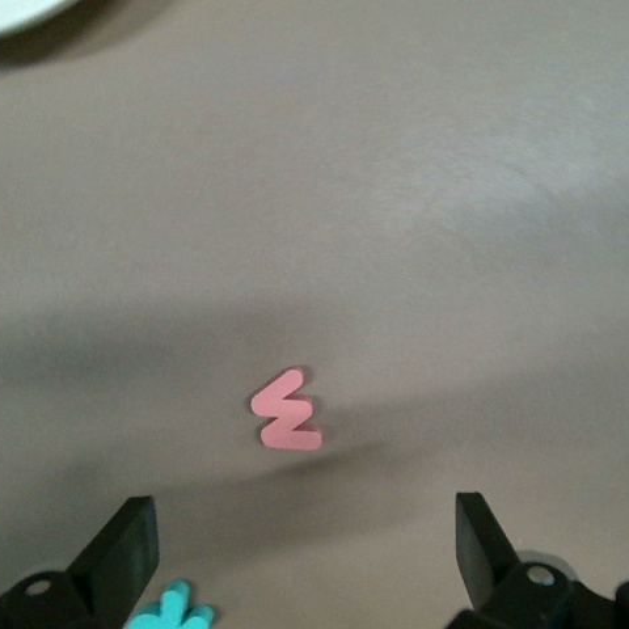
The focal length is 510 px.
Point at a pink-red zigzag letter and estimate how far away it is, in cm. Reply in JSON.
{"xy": [287, 412], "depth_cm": 21.3}
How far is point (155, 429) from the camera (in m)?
0.219
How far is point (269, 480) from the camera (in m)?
0.223
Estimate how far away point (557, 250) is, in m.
0.217
